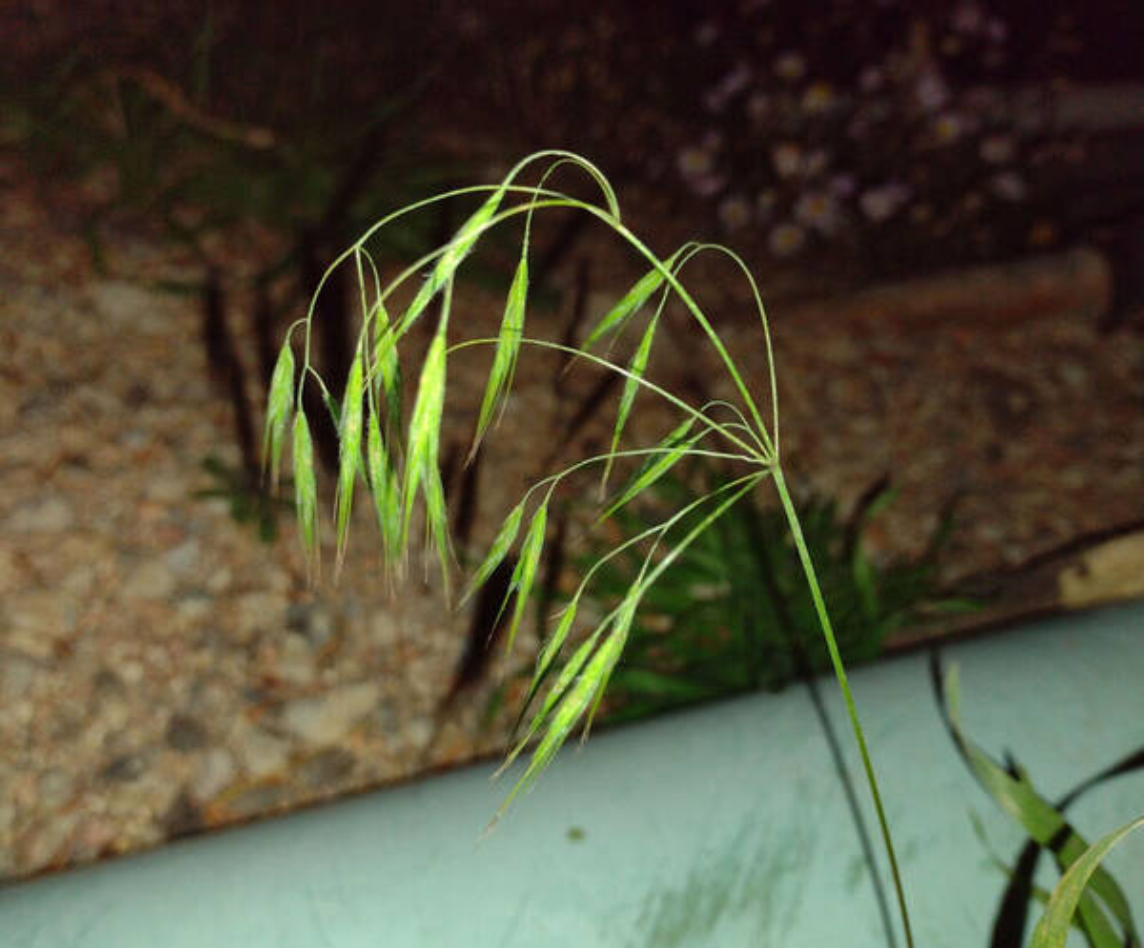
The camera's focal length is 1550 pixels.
How far from the camera would you say the gray stone at (x=330, y=712) is?
A: 49.0 cm B: 33.4 cm C: 71.9 cm
A
What's the physical length of the gray stone at (x=330, y=712)?
A: 3.2 cm B: 5.0 cm C: 2.0 cm
A
What depth does the camera see the green grass clump at (x=754, y=597) at?
A: 50.2 cm B: 26.8 cm
A
